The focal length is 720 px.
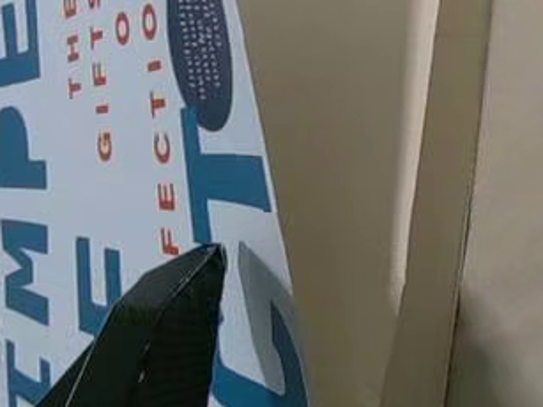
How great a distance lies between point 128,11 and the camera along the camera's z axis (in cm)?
15.8

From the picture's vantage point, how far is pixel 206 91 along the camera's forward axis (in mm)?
132

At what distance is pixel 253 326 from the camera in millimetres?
126

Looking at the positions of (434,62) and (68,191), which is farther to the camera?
(68,191)

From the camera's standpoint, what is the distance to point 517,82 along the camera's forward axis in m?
0.123

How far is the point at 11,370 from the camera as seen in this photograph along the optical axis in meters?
0.241

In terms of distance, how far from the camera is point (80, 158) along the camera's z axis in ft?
0.608

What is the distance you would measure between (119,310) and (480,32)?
8.0 cm

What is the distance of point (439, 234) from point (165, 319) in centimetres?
5.5

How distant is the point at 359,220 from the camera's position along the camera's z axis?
12.9 cm

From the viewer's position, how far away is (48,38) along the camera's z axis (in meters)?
0.193

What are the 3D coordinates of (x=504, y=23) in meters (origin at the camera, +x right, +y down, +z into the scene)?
(0.043, -0.033, 0.126)

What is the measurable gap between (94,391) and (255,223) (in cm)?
4.9

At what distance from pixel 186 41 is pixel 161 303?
2.53 inches

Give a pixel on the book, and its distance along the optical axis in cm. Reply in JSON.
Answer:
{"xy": [122, 222], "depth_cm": 17.0}

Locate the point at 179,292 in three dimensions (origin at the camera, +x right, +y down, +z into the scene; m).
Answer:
(-0.011, 0.011, 0.094)

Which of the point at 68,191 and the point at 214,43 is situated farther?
the point at 68,191
